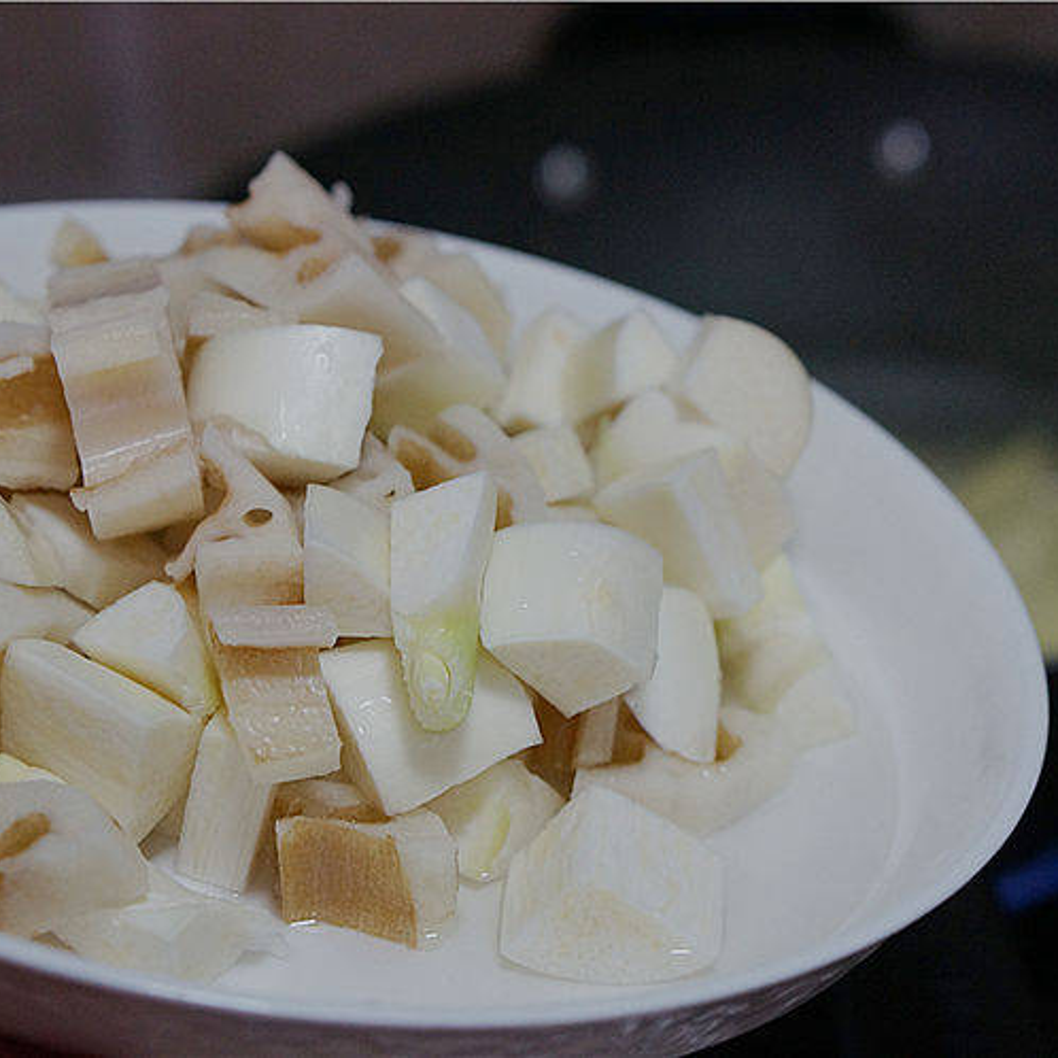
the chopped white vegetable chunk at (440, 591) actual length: 1.3 inches
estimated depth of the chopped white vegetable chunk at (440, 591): 12.6 inches
